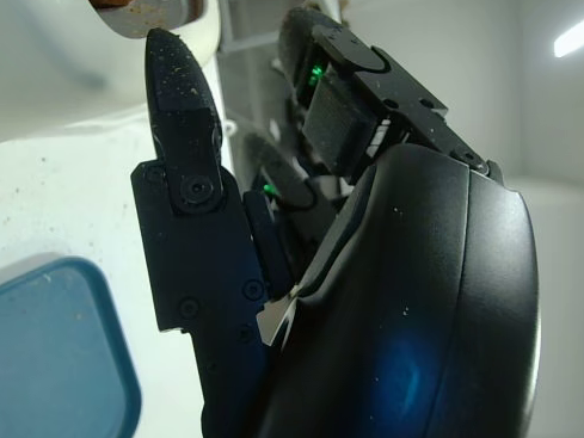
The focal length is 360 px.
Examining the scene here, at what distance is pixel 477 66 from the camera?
10.630 ft

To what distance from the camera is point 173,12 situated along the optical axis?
0.472 feet

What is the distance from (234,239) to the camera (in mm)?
75

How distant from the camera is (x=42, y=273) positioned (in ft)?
0.753

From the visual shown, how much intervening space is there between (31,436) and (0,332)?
0.069 metres

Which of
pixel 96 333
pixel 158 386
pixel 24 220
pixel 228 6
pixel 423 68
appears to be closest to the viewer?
pixel 24 220

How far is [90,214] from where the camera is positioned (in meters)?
0.277

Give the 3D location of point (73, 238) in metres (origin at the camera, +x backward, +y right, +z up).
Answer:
(-0.259, -0.161, -0.014)

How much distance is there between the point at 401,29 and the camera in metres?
3.292

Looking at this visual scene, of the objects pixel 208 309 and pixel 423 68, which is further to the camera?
pixel 423 68

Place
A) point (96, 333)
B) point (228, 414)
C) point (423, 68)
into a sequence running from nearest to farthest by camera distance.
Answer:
point (228, 414), point (96, 333), point (423, 68)

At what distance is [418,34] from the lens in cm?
327.4

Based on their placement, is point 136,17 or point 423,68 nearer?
point 136,17

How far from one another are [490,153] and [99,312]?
12.085 ft

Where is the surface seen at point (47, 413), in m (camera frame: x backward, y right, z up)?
(-0.222, -0.158, -0.125)

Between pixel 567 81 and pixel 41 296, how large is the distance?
382.1 cm

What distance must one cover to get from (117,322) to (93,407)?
0.201 feet

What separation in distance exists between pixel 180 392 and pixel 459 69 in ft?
11.942

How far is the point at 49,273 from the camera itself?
23.5 cm

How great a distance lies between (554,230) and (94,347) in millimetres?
3171

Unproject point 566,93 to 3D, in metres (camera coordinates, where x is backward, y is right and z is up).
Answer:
(-2.978, 2.233, 1.020)

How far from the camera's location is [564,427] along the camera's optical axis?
113.22 inches
